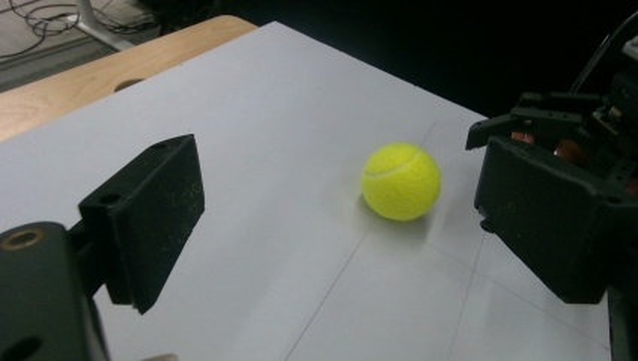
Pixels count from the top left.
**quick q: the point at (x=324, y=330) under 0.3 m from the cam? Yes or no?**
yes

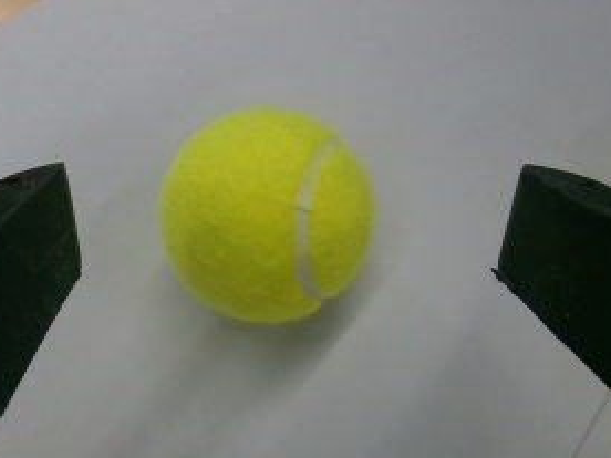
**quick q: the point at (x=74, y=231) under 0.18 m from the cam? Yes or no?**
yes

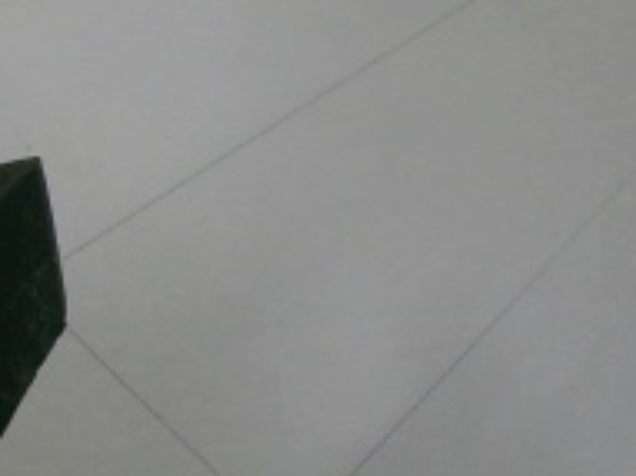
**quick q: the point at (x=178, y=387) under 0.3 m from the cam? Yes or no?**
yes

